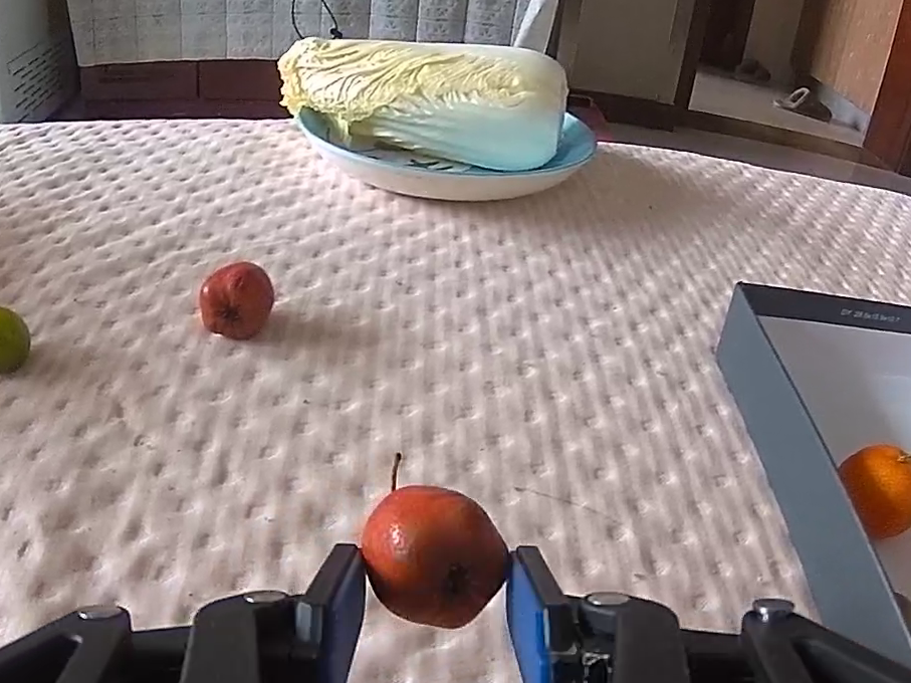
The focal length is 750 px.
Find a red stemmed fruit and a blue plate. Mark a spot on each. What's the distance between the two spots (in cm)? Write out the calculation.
Red stemmed fruit: at (435, 555), depth ≈ 14.3 cm
Blue plate: at (440, 179), depth ≈ 42.7 cm
Difference in the image plane ≈ 15.5 cm
Depth difference = 42.7 - 14.3 = 28.4 cm
Distance = sqrt(difference in the image plane^2 + depth difference^2) = sqrt(15.5^2 + 28.4^2) = 32.4 cm
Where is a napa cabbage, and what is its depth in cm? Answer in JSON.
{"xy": [430, 101], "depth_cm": 45.3}
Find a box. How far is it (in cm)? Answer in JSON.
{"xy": [781, 403], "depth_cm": 27.0}
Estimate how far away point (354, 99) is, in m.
0.465
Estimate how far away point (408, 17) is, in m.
1.610
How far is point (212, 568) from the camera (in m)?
0.228
